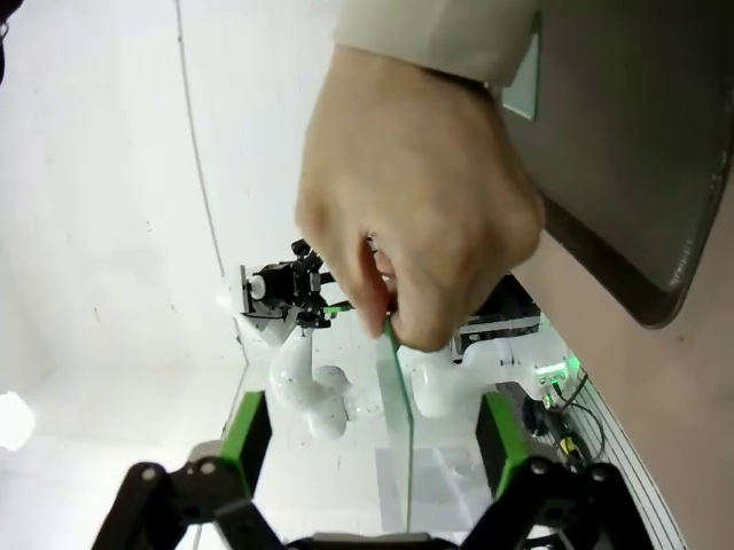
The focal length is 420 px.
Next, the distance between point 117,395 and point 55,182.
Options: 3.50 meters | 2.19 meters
2.19 meters
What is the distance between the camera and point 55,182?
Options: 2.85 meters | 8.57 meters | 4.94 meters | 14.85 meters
2.85 meters
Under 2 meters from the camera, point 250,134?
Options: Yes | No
No
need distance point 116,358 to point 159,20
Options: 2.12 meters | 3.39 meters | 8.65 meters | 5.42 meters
3.39 meters
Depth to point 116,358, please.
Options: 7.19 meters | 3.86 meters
3.86 meters
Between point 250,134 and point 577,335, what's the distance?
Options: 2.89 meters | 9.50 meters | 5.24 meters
2.89 meters
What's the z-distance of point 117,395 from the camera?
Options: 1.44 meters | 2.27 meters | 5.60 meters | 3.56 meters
3.56 meters
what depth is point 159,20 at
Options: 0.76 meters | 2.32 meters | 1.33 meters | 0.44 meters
2.32 meters
